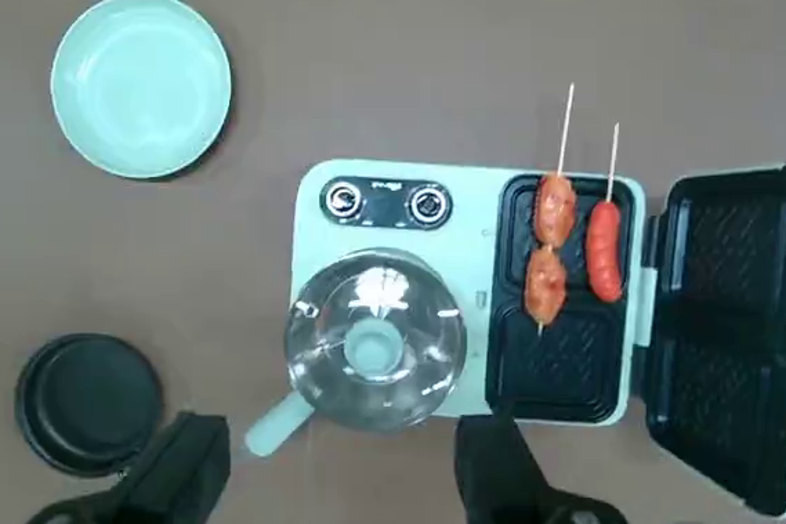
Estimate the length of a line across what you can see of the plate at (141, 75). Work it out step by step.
Real span: about 19.4 cm
Opposite edges: (51, 85), (231, 85)
Span in the image = 231 - 51 = 180 px
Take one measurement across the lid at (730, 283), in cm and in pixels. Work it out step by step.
Real span: about 25.2 cm
Opposite edges: (724, 487), (734, 173)
Span in the image = sqrt((734 - 724)^2 + (487 - 173)^2) = 314 px
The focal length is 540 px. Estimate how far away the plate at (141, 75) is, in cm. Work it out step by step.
Distance from the camera = focal length * real span / span in the image = 540 * 19.4 / 180 = 58.2 cm
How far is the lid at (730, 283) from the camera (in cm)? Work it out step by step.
Distance from the camera = focal length * real span / span in the image = 540 * 25.2 / 314 = 43.3 cm
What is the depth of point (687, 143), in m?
0.582
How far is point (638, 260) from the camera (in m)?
0.538
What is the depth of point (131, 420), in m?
0.610
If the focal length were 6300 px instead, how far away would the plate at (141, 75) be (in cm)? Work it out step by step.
Distance from the camera = focal length * real span / span in the image = 6300 * 19.4 / 180 = 679.0 cm
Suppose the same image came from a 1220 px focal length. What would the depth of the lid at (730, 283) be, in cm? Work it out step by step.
Distance from the camera = focal length * real span / span in the image = 1220 * 25.2 / 314 = 97.9 cm
